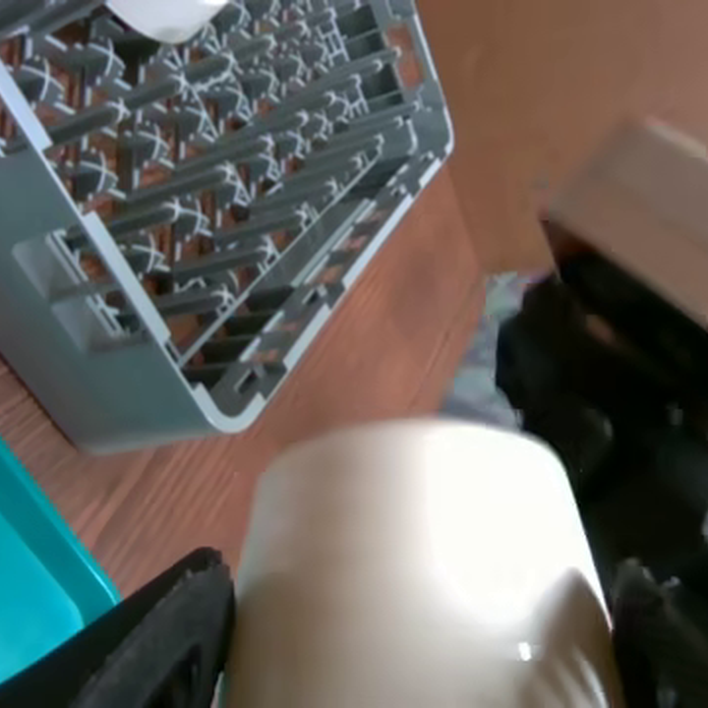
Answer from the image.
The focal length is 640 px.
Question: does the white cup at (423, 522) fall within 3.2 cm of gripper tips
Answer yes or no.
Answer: Yes

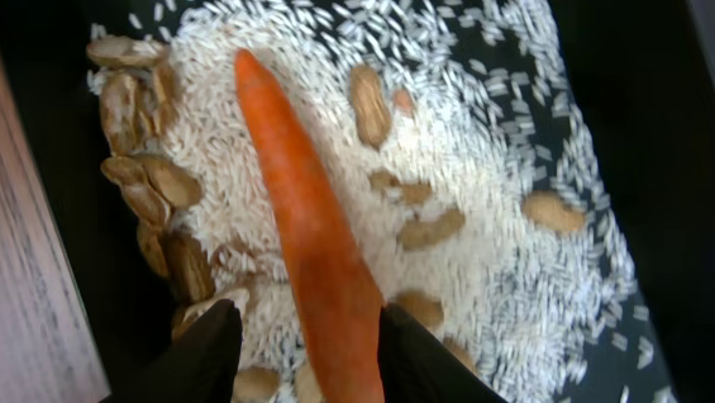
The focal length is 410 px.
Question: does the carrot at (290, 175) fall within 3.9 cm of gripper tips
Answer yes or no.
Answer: No

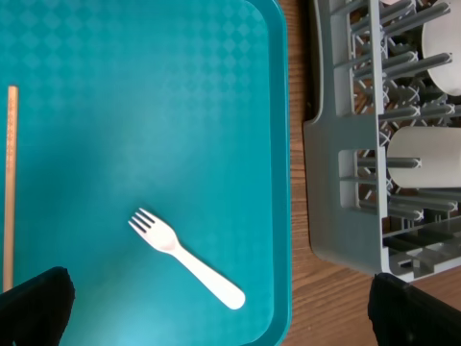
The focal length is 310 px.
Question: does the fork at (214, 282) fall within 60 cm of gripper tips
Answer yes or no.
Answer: Yes

